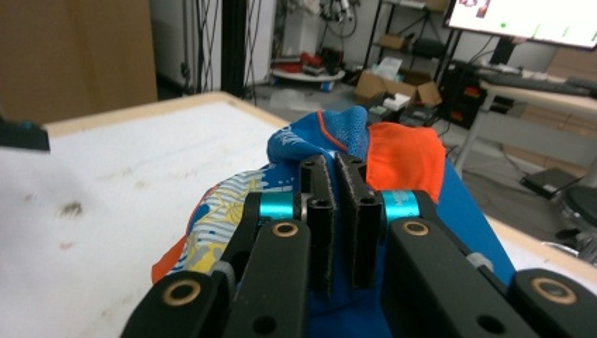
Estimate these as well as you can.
Query: how far apart pixel [144, 233] and pixel [393, 71]
A: 137 cm
B: 474 cm
C: 255 cm
D: 881 cm
Result: C
Query: Nearer to camera: pixel [144, 233], or pixel [486, 126]?
A: pixel [486, 126]
B: pixel [144, 233]
Result: B
Query: From the camera, how far is pixel [517, 182]?
A: 195 cm
B: 377 cm
Result: A
Query: Work out which of pixel [304, 130] and pixel [130, 216] is closer to the camera.
A: pixel [130, 216]
B: pixel [304, 130]
Result: B
Query: Please report the distance between the lens and pixel [256, 65].
A: 1047 cm
B: 116 cm
C: 503 cm
D: 241 cm
Result: D
Query: Find the depth of pixel [393, 71].
A: 160 cm
B: 252 cm
Result: B
Query: Could you tell me how far apart pixel [304, 130] and pixel [256, 65] really are?
A: 240 cm
B: 441 cm
C: 130 cm
D: 71 cm
Result: A
